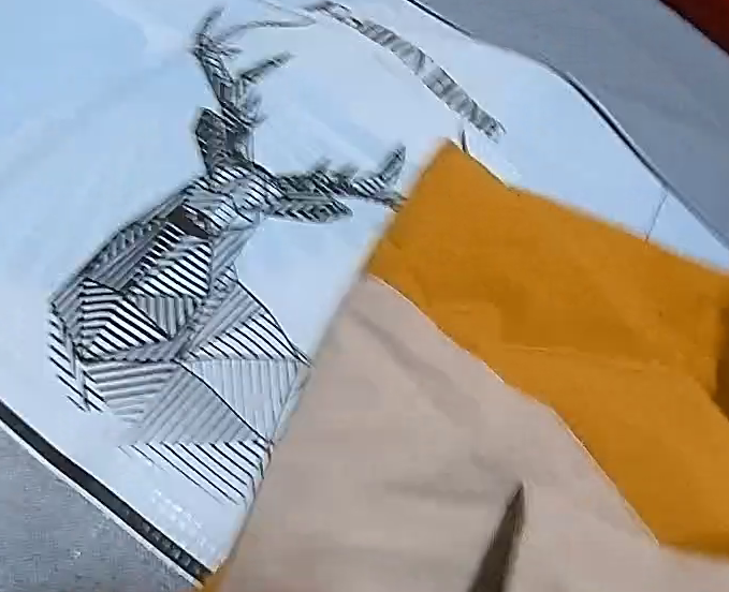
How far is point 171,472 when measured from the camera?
0.632 ft

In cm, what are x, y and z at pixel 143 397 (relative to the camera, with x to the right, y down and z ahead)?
(-7.1, 3.0, 20.3)

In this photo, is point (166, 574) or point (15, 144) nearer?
point (166, 574)

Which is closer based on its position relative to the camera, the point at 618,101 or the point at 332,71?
the point at 332,71

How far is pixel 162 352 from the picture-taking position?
0.21 meters

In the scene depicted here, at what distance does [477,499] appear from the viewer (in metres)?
0.18

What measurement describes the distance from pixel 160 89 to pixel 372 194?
0.343ft

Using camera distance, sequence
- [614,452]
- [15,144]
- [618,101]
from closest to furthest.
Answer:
1. [614,452]
2. [15,144]
3. [618,101]

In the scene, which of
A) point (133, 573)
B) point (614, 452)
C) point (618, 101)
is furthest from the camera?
point (618, 101)

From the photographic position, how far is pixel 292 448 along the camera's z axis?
0.19 meters

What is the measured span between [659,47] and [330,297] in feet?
1.19

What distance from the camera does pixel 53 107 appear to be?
0.841 feet

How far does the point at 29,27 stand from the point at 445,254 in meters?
0.23

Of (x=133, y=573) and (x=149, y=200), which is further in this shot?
(x=149, y=200)

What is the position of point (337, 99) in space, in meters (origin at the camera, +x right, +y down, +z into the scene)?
(-0.012, -0.092, 0.298)

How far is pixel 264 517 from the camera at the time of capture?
0.17 m

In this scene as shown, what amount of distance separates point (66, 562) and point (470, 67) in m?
0.30

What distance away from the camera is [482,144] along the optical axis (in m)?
0.31

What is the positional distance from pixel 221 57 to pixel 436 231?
0.474 ft

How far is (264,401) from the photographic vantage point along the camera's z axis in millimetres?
213

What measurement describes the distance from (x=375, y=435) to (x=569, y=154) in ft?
0.68

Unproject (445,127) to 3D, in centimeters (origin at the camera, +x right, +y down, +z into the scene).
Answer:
(3.7, -8.2, 30.8)

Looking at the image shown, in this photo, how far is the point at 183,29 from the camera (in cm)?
30.0
